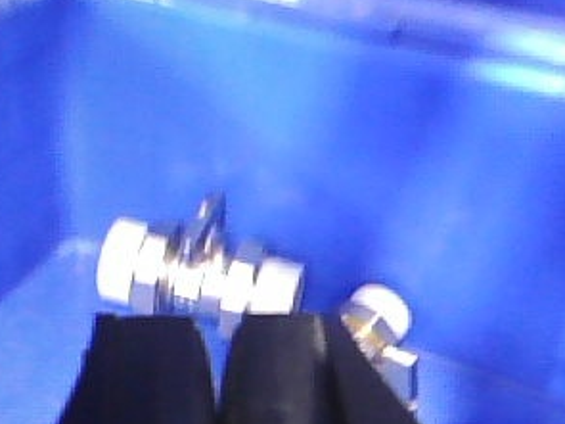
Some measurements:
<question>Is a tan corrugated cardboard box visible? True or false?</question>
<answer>false</answer>
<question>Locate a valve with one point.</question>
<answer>(x=194, y=267)</answer>
